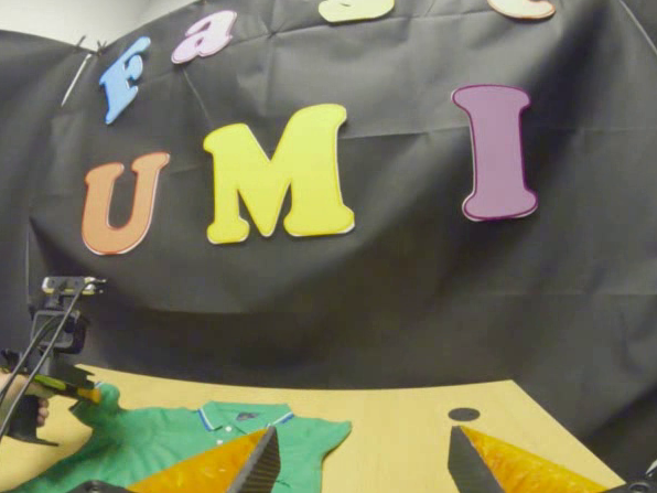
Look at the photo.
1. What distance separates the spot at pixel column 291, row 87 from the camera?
About 73.5 cm.
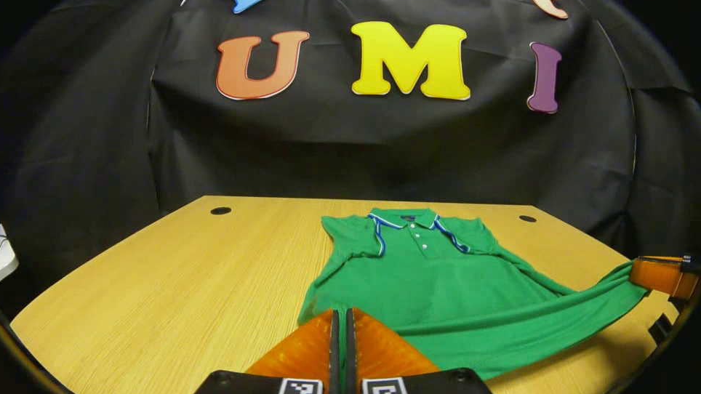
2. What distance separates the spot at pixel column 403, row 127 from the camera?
About 62.2 cm.
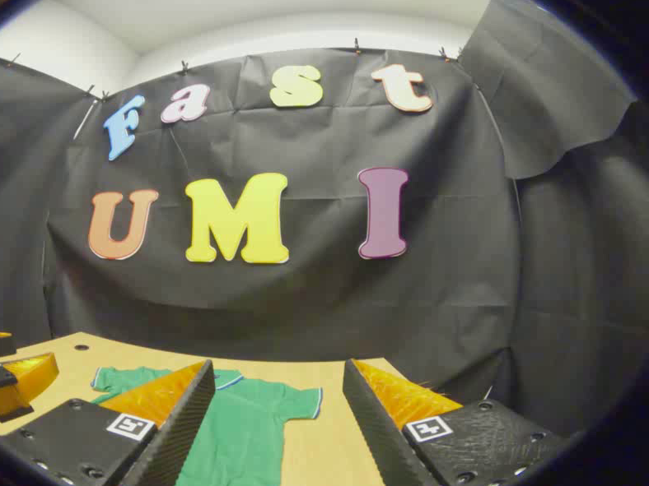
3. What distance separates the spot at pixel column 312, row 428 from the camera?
About 38.5 cm.
